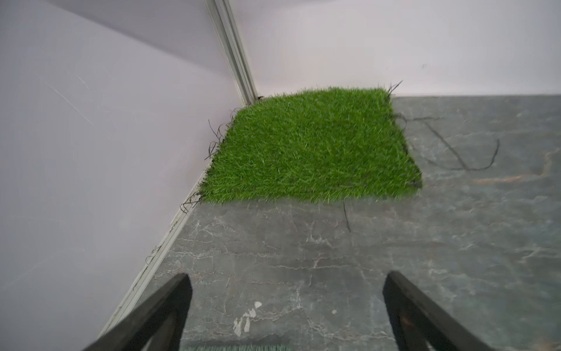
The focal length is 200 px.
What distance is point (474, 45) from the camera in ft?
1.105

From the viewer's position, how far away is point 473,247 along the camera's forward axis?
0.216m

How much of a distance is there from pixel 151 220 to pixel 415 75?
0.551 m

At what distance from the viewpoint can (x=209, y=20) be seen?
40.5cm

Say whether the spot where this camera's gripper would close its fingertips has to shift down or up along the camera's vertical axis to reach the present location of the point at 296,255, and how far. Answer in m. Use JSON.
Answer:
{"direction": "down", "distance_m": 0.048}

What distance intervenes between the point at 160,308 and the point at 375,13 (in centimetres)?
46.9

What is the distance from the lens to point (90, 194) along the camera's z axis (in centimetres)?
25.3

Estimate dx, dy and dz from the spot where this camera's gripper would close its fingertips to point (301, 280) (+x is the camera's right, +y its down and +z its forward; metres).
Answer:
(0.024, 0.068, 0.138)

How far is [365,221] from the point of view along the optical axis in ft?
0.854

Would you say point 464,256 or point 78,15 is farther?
point 78,15

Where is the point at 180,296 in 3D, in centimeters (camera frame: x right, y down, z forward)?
(-4.4, 5.1, 8.6)

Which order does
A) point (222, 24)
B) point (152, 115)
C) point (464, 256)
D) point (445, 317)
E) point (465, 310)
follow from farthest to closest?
point (222, 24) → point (152, 115) → point (464, 256) → point (465, 310) → point (445, 317)

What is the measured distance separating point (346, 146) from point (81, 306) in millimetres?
407

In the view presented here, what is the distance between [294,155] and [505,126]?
12.99 inches

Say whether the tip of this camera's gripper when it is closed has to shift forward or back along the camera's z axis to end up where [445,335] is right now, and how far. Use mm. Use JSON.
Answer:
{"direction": "back", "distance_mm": 34}

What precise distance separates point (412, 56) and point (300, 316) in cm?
44.9

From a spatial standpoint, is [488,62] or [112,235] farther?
[488,62]

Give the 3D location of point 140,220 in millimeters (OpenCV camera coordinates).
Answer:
(-224, 70, 312)

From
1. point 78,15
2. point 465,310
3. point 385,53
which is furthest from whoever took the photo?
point 385,53

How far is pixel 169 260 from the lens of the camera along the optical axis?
28.5 cm

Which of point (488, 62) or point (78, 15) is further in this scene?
point (488, 62)

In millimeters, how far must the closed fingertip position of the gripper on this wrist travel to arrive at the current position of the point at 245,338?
167

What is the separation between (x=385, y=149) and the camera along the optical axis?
294 mm

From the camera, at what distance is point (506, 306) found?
7.19 inches

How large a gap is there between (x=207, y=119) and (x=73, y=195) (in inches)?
9.78

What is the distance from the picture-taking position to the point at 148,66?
0.310 metres

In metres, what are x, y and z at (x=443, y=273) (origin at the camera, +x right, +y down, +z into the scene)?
(0.172, 0.100, 0.208)
